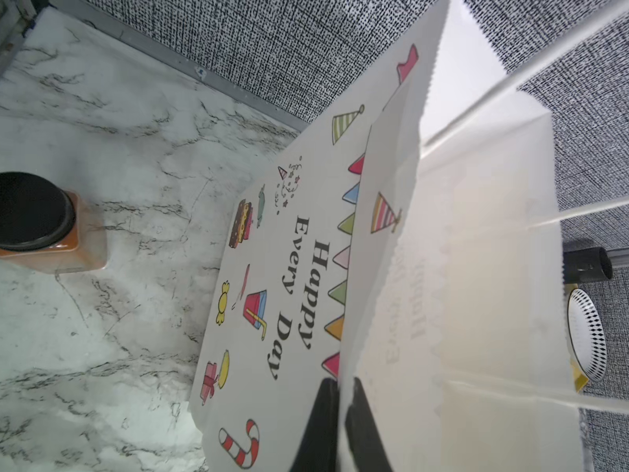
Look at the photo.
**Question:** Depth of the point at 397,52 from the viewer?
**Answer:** It's 0.107 m away.

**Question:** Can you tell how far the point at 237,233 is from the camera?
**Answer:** 0.268 m.

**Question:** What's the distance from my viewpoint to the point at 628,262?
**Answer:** 0.620 m or so.

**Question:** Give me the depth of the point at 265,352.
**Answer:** That's 0.144 m.

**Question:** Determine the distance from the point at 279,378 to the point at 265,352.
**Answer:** Around 0.021 m, point to point.

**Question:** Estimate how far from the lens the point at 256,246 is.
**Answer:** The camera is 0.203 m from the point at 256,246.

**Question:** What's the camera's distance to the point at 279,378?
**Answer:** Close to 0.125 m.

